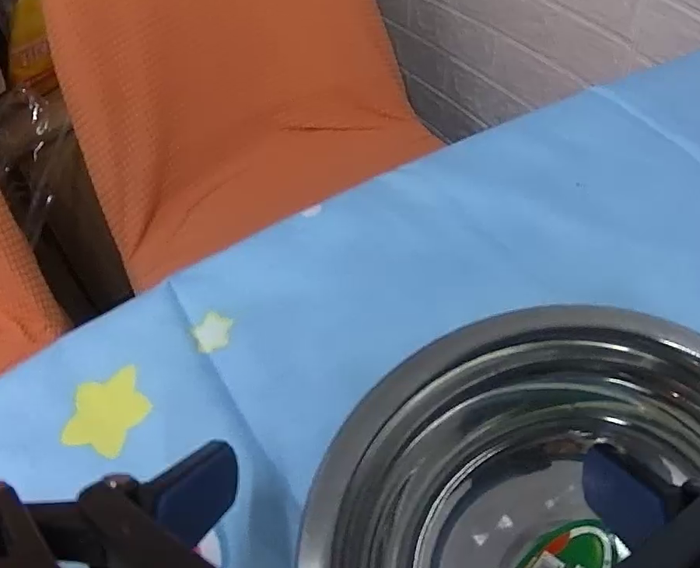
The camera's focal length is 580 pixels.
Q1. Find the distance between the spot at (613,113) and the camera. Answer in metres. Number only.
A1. 0.294

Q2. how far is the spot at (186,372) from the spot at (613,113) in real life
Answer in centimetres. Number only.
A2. 26.1

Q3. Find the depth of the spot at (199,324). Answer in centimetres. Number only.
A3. 22.2

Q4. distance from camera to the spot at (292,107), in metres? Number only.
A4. 0.670

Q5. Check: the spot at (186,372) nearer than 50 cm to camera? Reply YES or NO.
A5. YES

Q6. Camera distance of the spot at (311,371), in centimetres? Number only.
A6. 20.4

